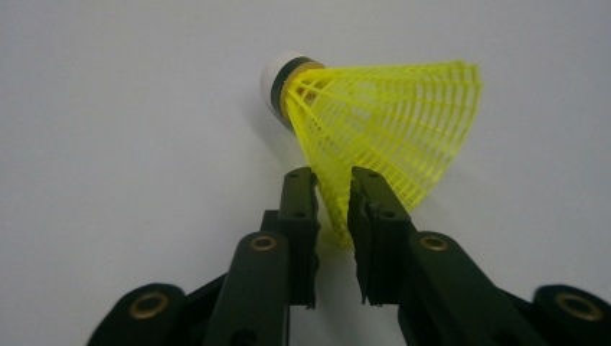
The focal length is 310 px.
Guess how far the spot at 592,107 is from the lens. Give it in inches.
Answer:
Around 6.7 inches.
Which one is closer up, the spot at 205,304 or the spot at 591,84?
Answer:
It's the spot at 205,304.
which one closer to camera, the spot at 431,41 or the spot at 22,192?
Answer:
Should be the spot at 22,192.
